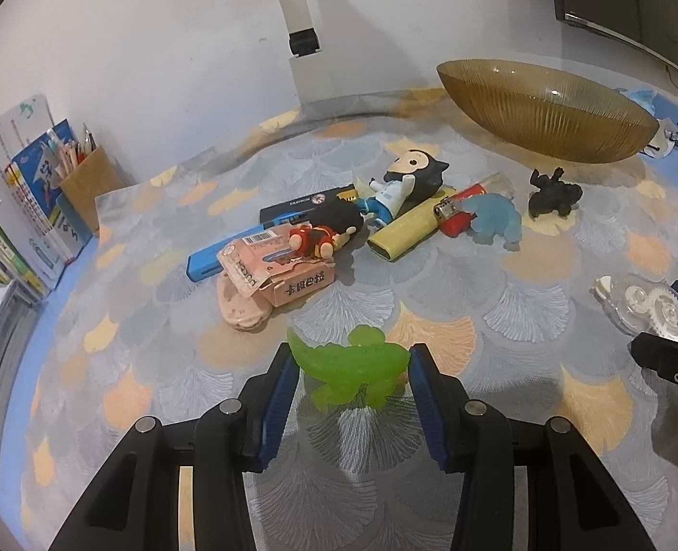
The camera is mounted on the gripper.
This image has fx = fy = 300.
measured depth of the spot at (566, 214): 16.7 cm
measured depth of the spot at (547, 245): 15.6 cm
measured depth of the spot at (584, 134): 14.8 cm
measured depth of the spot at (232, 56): 30.4 cm
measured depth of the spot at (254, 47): 30.0 cm
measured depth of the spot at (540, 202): 17.0 cm
